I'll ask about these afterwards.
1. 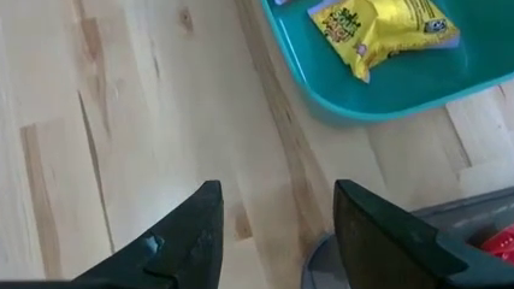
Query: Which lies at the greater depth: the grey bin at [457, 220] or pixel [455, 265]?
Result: The grey bin at [457, 220]
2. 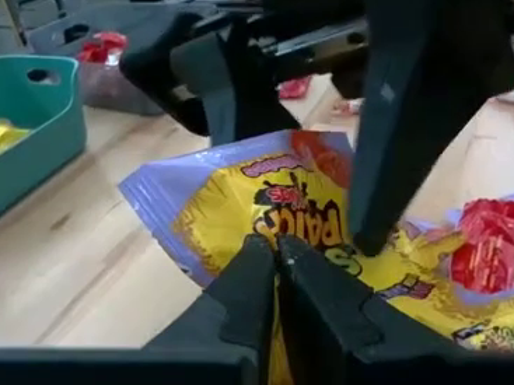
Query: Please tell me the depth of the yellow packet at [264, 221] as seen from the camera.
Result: 11.5 cm
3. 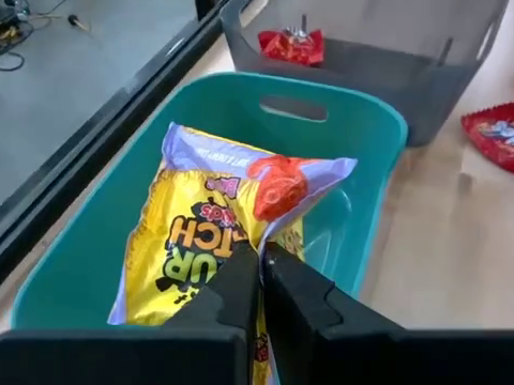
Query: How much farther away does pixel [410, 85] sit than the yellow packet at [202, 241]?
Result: 13.9 cm
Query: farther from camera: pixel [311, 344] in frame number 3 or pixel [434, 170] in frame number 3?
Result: Pixel [434, 170] in frame number 3
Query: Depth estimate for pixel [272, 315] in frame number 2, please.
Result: 7.9 cm
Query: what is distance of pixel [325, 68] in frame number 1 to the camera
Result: 25.7 cm
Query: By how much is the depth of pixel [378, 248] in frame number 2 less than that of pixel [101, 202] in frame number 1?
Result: 13.1 cm
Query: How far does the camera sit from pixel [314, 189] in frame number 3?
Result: 10.3 cm
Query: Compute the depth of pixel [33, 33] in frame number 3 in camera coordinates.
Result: 225.9 cm
